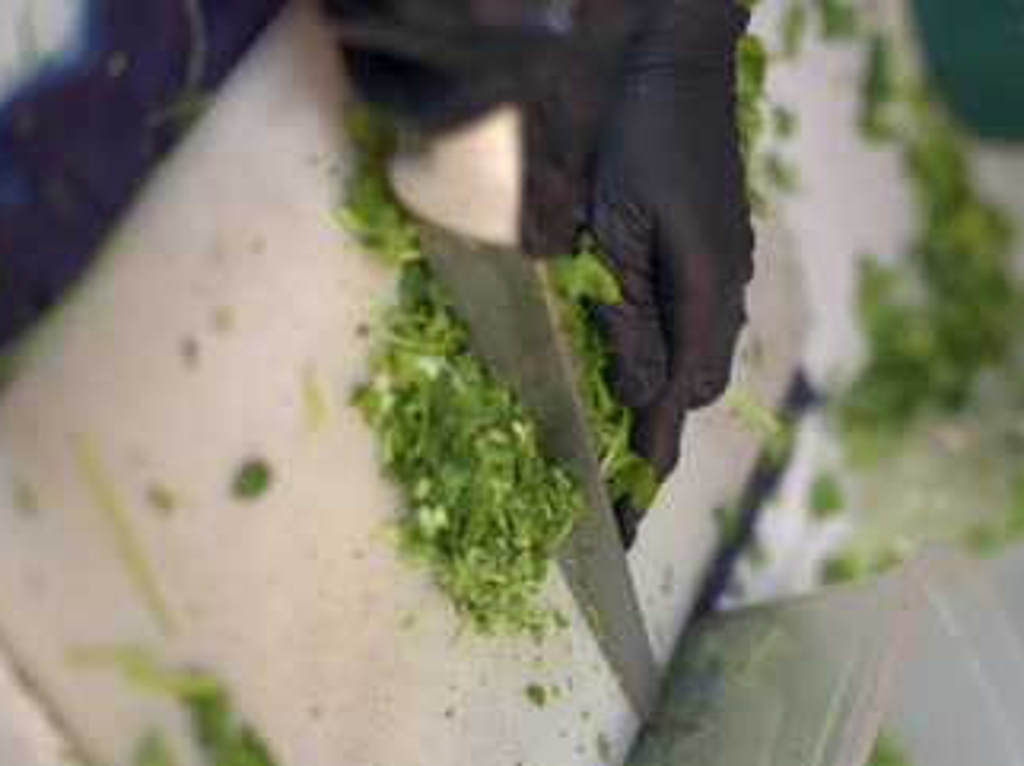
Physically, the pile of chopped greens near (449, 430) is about 0.189 metres in length.
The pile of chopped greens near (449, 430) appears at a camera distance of 0.825 metres.
